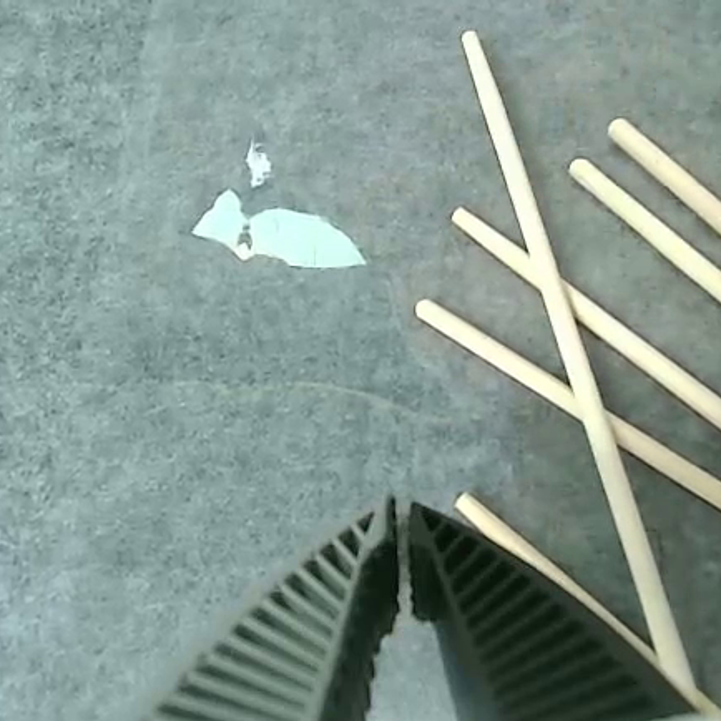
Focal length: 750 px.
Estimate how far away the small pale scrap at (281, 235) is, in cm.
20.2
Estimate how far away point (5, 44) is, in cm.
22.9
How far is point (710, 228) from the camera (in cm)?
17.5
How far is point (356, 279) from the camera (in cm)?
18.9
